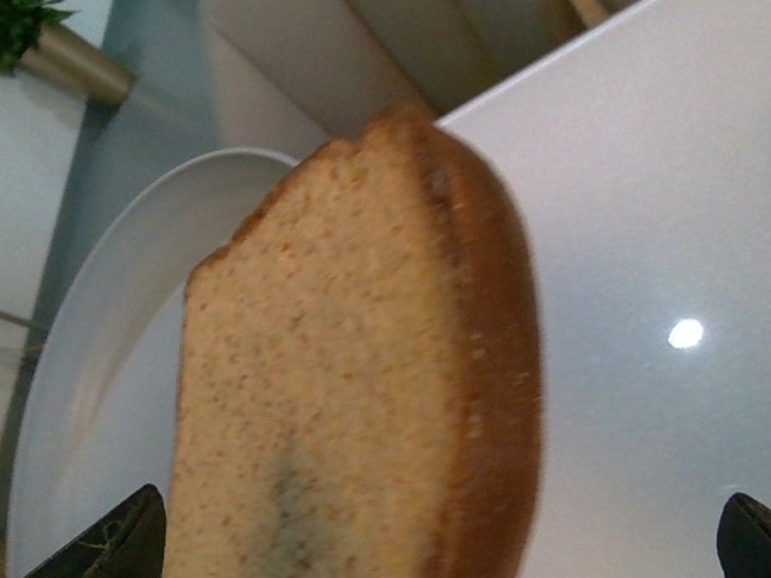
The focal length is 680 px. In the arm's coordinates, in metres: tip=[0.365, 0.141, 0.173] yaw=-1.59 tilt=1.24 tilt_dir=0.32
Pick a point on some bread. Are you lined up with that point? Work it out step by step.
Bread: at (354, 440)
Spot straight below the gripper: (438, 512)
Gap right in the picture ≈ -0.020 m
Gap up in the picture ≈ 0.019 m
Picture right, in the arm's axes = (cos(yaw), sin(yaw)) = (cos(-1.59), sin(-1.59)) = (-0.019, -1.000)
Picture up, in the arm's axes = (-sin(yaw), cos(yaw)) = (1.000, -0.019)
Move = gap right × picture right + gap up × picture up = -0.020 × (-0.019, -1.000) + 0.019 × (1.000, -0.019) = (0.019, 0.020) m
New position = tip + move = (0.365, 0.141) + (0.019, 0.020) = (0.384, 0.161) m
Length of the move = √(0.019² + 0.020²) = 0.028 m
Lined up (within 0.02 m)? 0.028 ≥ 0.02, so no
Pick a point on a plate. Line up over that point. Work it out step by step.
Plate: at (100, 374)
Spot straight below the gripper: (438, 512)
Gap right in the picture ≈ -0.194 m
Gap up in the picture ≈ 0.113 m
Picture right, in the arm's axes = (cos(yaw), sin(yaw)) = (cos(-1.59), sin(-1.59)) = (-0.019, -1.000)
Picture up, in the arm's axes = (-sin(yaw), cos(yaw)) = (1.000, -0.019)
Move = gap right × picture right + gap up × picture up = -0.194 × (-0.019, -1.000) + 0.113 × (1.000, -0.019) = (0.117, 0.192) m
New position = tip + move = (0.365, 0.141) + (0.117, 0.192) = (0.482, 0.333) m
Length of the move = √(0.117² + 0.192²) = 0.225 m
Lined up before moving (within 0.02 m)? 0.225 ≥ 0.02, so no
